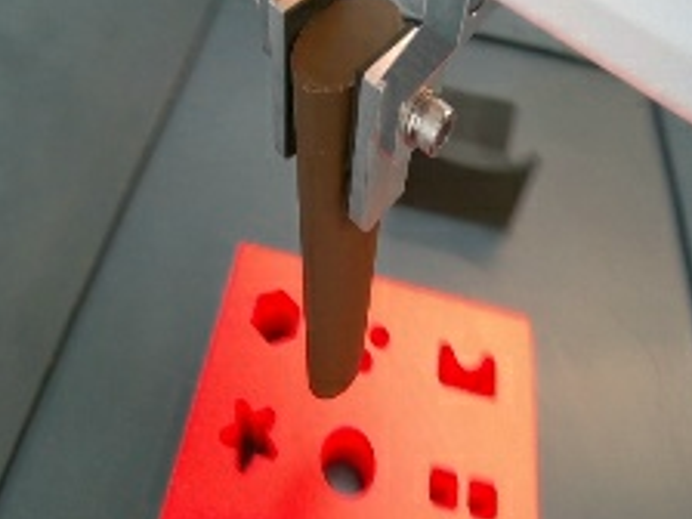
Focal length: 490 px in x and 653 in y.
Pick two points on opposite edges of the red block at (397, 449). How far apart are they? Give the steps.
Actual size ≈ 23.4 cm
Edge pixels: (180, 449), (535, 449)
Size in the image = 535 − 180 = 355 px
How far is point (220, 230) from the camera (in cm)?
45.7
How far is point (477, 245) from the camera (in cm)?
45.8
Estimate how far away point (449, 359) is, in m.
0.355
